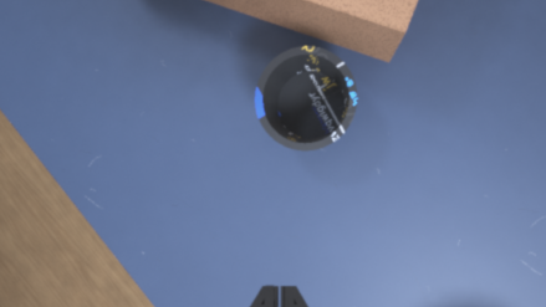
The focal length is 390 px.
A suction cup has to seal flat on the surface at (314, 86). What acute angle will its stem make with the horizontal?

about 90 degrees

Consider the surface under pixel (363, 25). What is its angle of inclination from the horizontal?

about 89 degrees

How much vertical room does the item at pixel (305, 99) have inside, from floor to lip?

about 37 millimetres

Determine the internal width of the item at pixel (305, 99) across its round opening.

about 51 millimetres

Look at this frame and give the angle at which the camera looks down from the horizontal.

about 79 degrees

